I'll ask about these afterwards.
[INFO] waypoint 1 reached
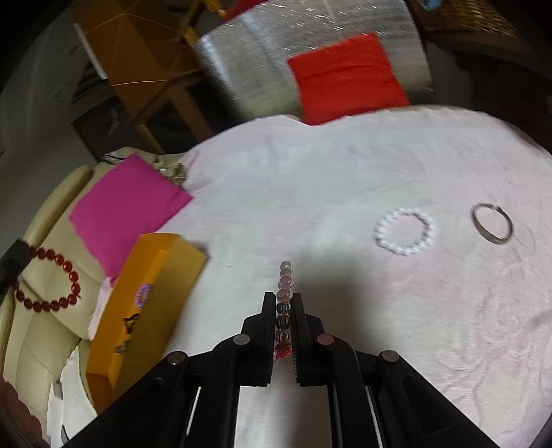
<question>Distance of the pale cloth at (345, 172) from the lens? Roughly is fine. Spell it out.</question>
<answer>three hundred twenty millimetres</answer>
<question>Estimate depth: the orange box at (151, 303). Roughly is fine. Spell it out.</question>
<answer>two hundred forty-five millimetres</answer>
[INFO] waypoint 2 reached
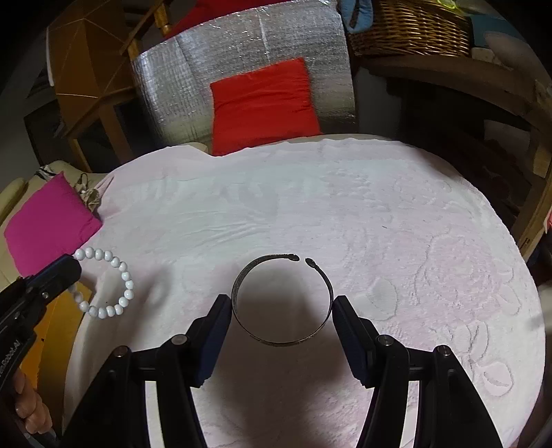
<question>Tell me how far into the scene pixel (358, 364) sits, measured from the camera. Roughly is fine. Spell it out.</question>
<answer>seventy-two millimetres</answer>
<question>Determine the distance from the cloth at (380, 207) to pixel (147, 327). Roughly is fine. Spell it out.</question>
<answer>three hundred fifty-five millimetres</answer>
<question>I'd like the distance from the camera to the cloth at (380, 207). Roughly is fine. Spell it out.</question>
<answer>two hundred eighty-one millimetres</answer>
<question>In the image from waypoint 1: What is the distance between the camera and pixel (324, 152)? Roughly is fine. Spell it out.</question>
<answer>four hundred six millimetres</answer>
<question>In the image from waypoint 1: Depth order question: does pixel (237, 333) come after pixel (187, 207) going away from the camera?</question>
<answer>nope</answer>
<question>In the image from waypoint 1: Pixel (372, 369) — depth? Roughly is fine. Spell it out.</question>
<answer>sixty-seven millimetres</answer>
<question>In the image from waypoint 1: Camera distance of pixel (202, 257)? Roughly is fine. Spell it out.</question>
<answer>three hundred twenty-three millimetres</answer>
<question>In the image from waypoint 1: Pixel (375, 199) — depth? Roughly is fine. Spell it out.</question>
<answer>two hundred fifty-one millimetres</answer>
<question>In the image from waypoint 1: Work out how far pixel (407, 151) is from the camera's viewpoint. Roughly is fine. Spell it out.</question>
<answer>two hundred ninety millimetres</answer>
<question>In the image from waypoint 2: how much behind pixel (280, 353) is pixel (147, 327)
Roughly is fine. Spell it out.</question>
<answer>forty millimetres</answer>
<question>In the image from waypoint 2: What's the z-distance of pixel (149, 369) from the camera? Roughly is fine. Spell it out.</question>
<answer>sixty-one millimetres</answer>
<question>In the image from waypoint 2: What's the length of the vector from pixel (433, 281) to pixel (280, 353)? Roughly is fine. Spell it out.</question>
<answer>one hundred seventy-eight millimetres</answer>
